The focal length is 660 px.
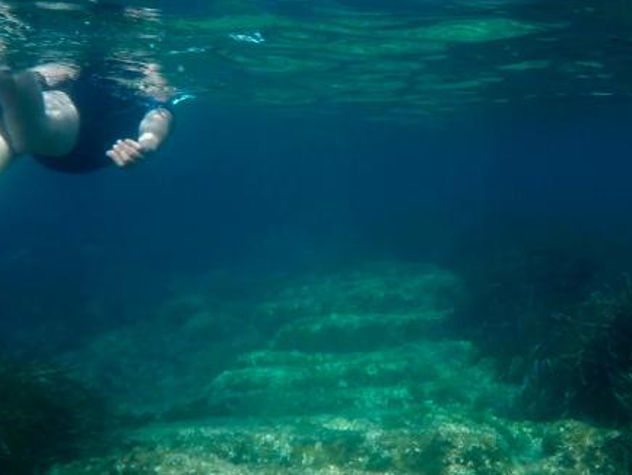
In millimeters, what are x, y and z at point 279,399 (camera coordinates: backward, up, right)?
(-14349, -3419, -735)

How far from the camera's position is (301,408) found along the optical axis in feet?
44.8

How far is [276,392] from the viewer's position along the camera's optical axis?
14.7m

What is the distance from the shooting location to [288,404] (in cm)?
1404

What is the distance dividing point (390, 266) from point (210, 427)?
1669 centimetres

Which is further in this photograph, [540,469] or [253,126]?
[253,126]

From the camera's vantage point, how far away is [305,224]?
169 ft

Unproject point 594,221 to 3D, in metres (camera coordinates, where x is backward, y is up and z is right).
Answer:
(-35.59, 0.90, 15.40)

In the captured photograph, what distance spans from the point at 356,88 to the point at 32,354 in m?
19.0

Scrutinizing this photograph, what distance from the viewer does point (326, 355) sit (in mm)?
16623

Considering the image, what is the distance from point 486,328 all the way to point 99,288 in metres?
17.2

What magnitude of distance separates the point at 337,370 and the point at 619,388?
675 centimetres

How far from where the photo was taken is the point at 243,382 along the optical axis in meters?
15.2

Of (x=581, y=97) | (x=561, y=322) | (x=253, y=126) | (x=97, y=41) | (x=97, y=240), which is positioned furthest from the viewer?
(x=253, y=126)

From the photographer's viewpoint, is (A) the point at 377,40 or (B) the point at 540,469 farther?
(A) the point at 377,40

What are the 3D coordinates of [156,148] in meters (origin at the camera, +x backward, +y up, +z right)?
(-8.53, 1.14, -1.99)

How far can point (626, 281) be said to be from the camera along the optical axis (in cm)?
1357

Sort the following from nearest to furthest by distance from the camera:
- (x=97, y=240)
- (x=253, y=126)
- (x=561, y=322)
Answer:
(x=561, y=322) → (x=97, y=240) → (x=253, y=126)

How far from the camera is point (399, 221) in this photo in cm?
4157

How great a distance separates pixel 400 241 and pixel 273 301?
14690mm

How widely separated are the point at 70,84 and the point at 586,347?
10.2 meters

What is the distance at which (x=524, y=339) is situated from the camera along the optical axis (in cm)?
1481

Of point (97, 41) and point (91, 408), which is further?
point (97, 41)
